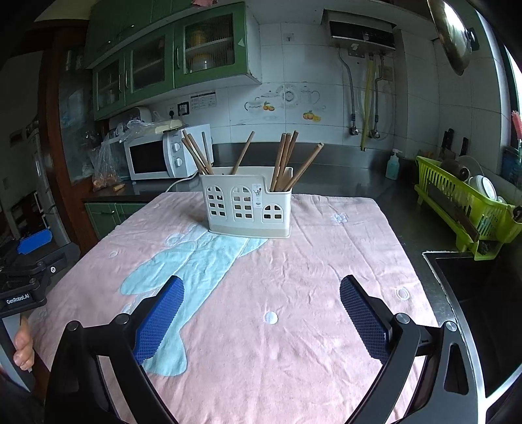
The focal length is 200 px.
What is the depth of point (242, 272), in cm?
35.7
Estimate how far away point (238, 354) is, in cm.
22.0
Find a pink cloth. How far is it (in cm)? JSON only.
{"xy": [307, 367], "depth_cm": 19.7}
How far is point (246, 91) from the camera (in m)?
0.990
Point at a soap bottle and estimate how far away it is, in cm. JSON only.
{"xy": [392, 170], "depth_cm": 86.6}
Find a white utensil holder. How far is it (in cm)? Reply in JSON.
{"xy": [240, 204], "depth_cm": 42.0}
